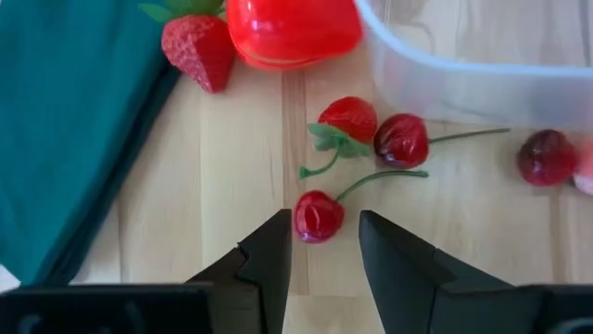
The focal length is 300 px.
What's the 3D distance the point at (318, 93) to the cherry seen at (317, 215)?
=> As the crow flies, the point at (318, 93) to the cherry seen at (317, 215) is 0.060 metres.
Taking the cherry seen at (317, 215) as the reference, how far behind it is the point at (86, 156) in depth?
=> The depth gap between the cherry seen at (317, 215) and the farther point at (86, 156) is 0.033 metres.
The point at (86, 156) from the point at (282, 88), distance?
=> Between the point at (86, 156) and the point at (282, 88), the distance is 0.108 metres.
